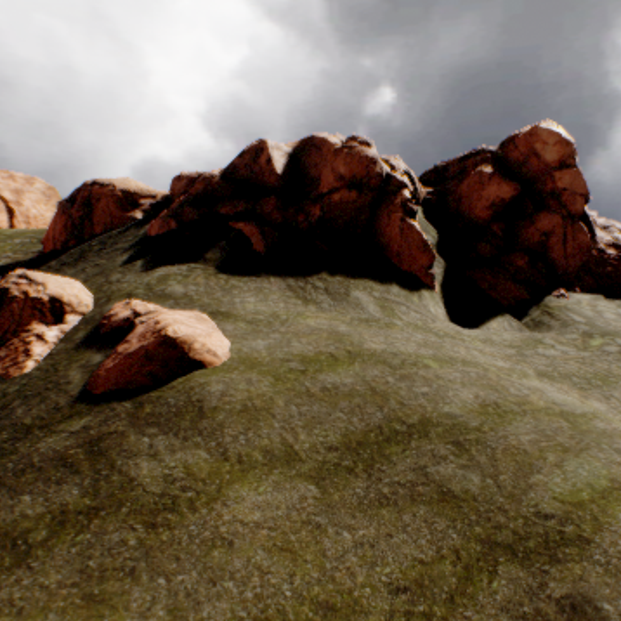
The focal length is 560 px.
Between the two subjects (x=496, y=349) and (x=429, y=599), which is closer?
(x=429, y=599)

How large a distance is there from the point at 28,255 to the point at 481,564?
34683 mm

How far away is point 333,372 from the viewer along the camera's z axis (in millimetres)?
13667

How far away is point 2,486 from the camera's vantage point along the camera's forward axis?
1082 cm

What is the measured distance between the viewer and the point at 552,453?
10511 mm

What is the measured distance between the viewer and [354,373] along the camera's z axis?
13613 millimetres

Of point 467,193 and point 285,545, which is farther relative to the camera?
point 467,193

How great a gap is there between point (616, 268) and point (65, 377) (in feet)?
82.0

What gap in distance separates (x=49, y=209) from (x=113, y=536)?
203 ft

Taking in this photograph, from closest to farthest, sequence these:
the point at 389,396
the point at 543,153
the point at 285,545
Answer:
the point at 285,545 → the point at 389,396 → the point at 543,153

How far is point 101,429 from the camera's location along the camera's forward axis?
1174 cm

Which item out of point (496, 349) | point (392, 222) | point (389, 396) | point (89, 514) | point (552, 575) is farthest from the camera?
point (392, 222)

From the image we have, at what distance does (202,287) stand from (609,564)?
46.8 ft

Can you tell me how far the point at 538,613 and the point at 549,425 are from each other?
16.6 feet

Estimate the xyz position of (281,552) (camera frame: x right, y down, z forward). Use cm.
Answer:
(-47, 401, 884)

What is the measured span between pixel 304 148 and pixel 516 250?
10895 mm

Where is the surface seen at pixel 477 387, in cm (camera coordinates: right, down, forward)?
(421, 192, 1332)

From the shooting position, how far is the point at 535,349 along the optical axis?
1878 centimetres

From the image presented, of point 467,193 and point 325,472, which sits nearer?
point 325,472

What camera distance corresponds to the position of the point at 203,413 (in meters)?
11.8

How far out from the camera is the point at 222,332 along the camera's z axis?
15.5 meters

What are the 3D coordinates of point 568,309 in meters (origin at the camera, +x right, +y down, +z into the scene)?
(11.34, -0.08, 23.33)

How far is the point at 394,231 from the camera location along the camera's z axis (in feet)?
71.8
